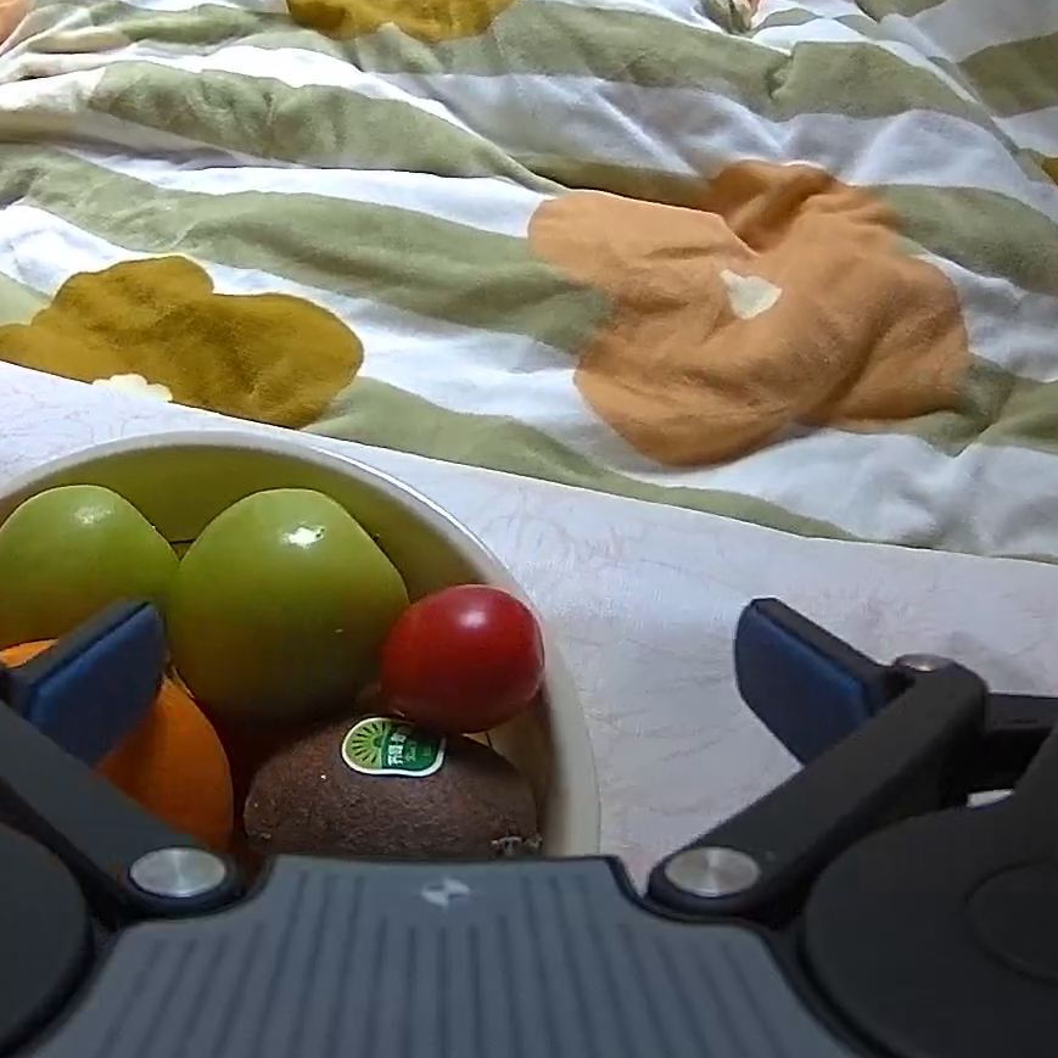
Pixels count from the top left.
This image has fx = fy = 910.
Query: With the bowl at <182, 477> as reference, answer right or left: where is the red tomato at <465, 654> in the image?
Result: Right
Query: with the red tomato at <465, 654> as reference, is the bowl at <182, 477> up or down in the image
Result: Up
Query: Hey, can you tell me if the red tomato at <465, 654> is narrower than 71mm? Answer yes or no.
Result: Yes
